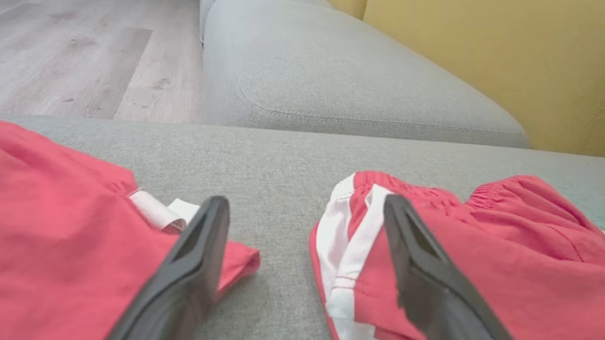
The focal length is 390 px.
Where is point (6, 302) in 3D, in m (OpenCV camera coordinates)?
(-0.116, 0.052, 0.148)

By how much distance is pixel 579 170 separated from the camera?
45.6cm

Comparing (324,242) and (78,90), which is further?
(78,90)

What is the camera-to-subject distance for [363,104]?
62.7 centimetres

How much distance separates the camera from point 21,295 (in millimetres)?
152

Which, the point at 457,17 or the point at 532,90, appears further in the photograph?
the point at 457,17

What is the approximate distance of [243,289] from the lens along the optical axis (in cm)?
20.5

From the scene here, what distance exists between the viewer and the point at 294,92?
61.0cm

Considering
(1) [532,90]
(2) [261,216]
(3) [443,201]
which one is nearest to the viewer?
(3) [443,201]

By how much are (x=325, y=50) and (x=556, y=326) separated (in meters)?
0.688

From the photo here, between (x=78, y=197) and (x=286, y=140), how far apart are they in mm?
232

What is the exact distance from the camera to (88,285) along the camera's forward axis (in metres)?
0.166

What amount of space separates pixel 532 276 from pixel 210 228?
0.179 meters

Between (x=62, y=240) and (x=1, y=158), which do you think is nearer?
(x=62, y=240)

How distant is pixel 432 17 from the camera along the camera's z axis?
1135 millimetres

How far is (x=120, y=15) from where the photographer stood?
7.626 feet

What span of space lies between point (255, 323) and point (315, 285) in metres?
0.042

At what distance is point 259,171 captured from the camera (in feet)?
1.044

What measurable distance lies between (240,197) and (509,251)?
17.3cm

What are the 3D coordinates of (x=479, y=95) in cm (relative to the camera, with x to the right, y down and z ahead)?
(36.2, -15.1, 79.0)

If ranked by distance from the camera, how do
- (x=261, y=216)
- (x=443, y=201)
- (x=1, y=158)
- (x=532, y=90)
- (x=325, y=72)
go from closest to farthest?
(x=1, y=158), (x=443, y=201), (x=261, y=216), (x=325, y=72), (x=532, y=90)

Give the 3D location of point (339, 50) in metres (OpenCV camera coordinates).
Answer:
(0.077, -0.247, 0.808)

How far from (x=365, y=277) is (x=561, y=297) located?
0.110 meters
